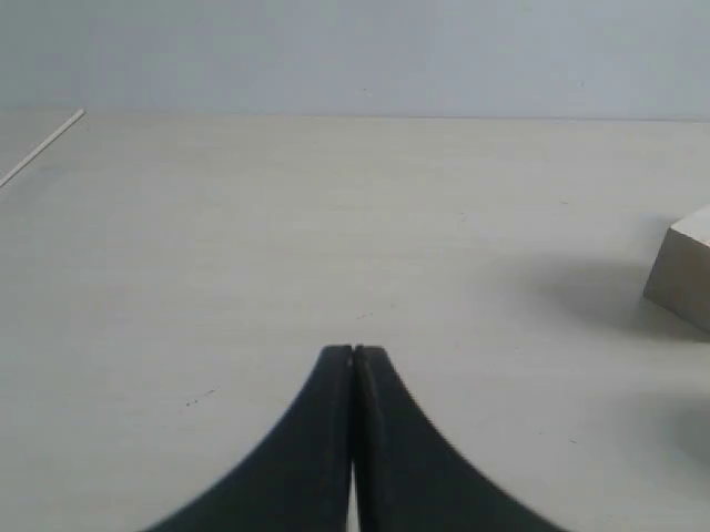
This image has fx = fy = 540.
Is it the spot at pixel <127, 218> or the spot at pixel <263, 503> that's closer to the camera?
1. the spot at pixel <263, 503>
2. the spot at pixel <127, 218>

1. the spot at pixel <263, 503>

need distance the spot at pixel <324, 469> to the spot at pixel <379, 224>
1. 8.2 cm
2. 37.3 cm
3. 17.4 cm

2. 37.3 cm

What distance separates the spot at pixel <62, 498> from the camera?
1. 25.6 cm
2. 12.6 cm
3. 18.0 cm

1. 25.6 cm

which is nearer, the spot at pixel <484, 356> or the spot at pixel <308, 277>
1. the spot at pixel <484, 356>
2. the spot at pixel <308, 277>

1. the spot at pixel <484, 356>

What's the range from the camera to the spot at pixel <324, 469>?
1. 3.5 cm
2. 7.1 cm

2. 7.1 cm

